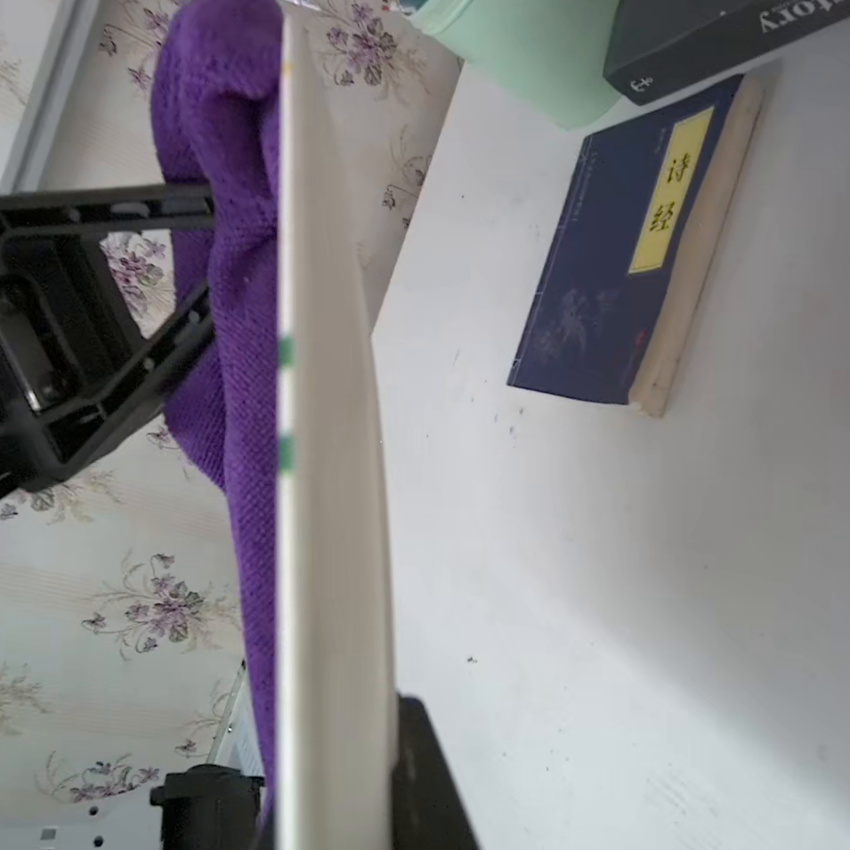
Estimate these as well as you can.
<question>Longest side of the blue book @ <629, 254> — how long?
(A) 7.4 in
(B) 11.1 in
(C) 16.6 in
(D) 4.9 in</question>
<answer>(A)</answer>
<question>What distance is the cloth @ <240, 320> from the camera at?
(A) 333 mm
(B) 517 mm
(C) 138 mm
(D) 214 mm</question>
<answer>(C)</answer>
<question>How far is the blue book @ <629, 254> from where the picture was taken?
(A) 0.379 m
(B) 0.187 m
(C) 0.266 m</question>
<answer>(A)</answer>
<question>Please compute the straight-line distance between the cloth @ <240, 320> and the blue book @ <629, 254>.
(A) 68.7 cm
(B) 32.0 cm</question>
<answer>(B)</answer>
